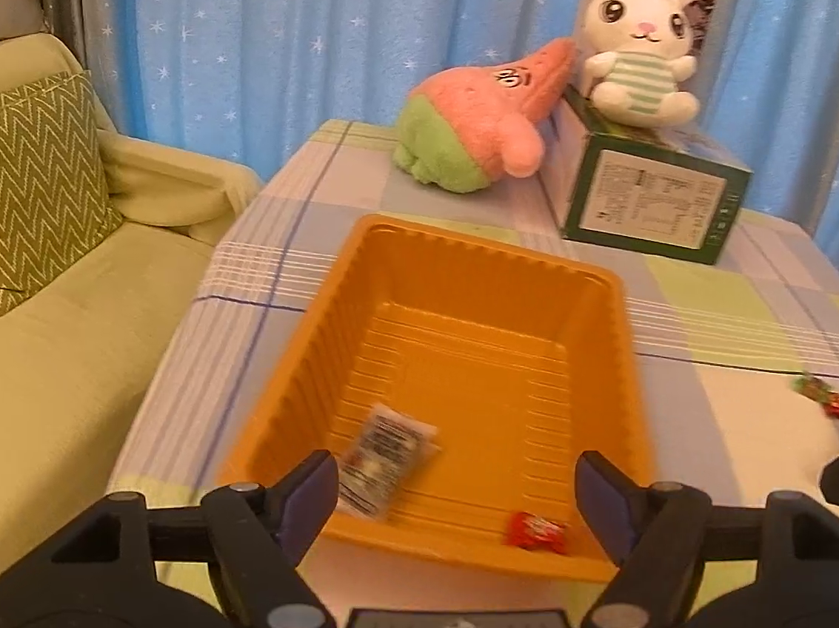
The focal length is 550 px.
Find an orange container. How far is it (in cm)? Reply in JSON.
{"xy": [508, 348], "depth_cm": 44.6}
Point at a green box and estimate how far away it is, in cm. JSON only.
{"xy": [643, 191], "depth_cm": 56.6}
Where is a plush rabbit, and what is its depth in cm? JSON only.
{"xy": [640, 33], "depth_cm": 50.5}
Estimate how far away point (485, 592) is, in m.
0.284
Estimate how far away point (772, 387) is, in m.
0.469
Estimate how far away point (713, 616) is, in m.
0.057
